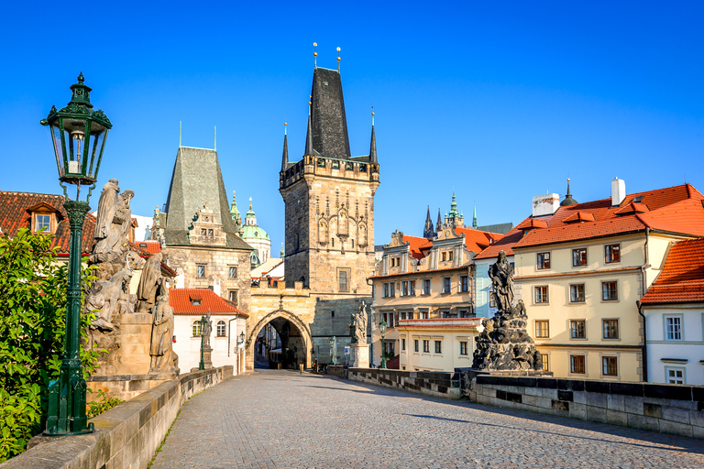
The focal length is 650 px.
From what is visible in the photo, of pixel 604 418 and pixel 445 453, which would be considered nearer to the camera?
pixel 445 453

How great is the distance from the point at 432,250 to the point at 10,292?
135 feet

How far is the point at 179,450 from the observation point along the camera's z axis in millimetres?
10055

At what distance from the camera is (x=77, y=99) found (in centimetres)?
725

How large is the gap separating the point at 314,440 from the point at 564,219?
3271 centimetres

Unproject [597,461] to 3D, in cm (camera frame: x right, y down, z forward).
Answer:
(333, 308, 888)

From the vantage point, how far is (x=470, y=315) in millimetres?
43000

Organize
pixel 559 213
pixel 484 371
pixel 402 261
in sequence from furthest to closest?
pixel 402 261
pixel 559 213
pixel 484 371

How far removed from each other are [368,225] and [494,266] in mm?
47664

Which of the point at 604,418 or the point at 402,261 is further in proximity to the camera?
the point at 402,261

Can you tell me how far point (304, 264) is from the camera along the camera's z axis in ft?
212

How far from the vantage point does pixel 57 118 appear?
277 inches

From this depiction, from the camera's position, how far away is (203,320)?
3422 centimetres

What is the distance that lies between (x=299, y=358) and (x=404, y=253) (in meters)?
18.3

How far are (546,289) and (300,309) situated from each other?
30992 millimetres

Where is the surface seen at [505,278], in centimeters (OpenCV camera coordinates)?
(430, 125, 1830)

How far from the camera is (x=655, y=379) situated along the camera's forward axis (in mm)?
28938

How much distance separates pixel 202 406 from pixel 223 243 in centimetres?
4251

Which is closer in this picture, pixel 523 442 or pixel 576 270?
pixel 523 442

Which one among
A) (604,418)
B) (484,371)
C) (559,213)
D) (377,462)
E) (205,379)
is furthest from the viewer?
(559,213)

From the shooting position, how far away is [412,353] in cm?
4247

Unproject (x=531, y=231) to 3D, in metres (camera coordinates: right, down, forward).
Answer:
(10.54, -0.19, 38.41)

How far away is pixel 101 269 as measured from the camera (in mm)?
13844
